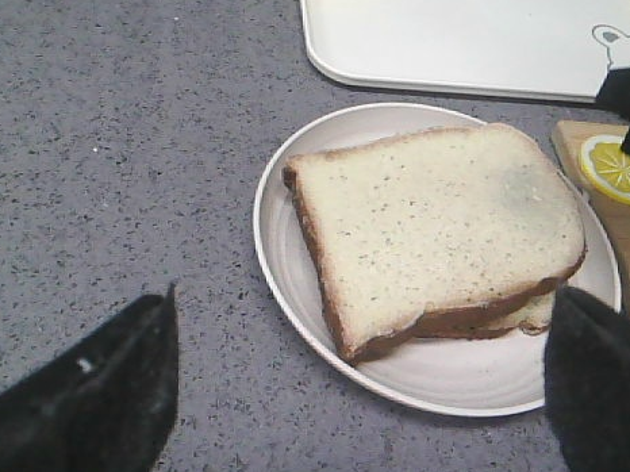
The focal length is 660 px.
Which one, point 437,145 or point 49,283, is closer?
point 49,283

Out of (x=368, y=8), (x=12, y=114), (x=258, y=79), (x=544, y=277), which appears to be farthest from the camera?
(x=368, y=8)

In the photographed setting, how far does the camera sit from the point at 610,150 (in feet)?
1.390

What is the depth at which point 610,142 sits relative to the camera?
0.430 m

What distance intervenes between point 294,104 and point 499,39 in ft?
0.640

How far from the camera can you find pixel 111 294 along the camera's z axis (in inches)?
12.76

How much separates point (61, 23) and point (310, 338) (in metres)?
0.281

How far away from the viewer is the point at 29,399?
0.256 ft

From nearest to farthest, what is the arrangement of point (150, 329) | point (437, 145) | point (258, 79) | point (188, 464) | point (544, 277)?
1. point (150, 329)
2. point (188, 464)
3. point (544, 277)
4. point (437, 145)
5. point (258, 79)

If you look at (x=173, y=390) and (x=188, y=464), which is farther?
(x=188, y=464)

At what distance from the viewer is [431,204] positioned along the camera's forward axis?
0.327 meters

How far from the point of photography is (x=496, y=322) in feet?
1.084

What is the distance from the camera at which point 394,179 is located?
0.334 meters

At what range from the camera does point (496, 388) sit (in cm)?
32.0

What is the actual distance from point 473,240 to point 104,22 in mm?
287

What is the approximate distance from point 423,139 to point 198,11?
0.214 m

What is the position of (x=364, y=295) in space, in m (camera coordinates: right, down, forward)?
(0.022, 0.027, 0.300)

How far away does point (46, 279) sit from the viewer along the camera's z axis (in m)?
0.323

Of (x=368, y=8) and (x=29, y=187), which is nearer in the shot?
(x=29, y=187)

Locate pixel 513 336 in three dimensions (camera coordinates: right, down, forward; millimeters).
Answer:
(103, 52, 345)

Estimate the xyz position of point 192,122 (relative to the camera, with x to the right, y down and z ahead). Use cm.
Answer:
(-7.3, -6.8, 40.0)

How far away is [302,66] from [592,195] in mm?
208

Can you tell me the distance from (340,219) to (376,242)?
21mm
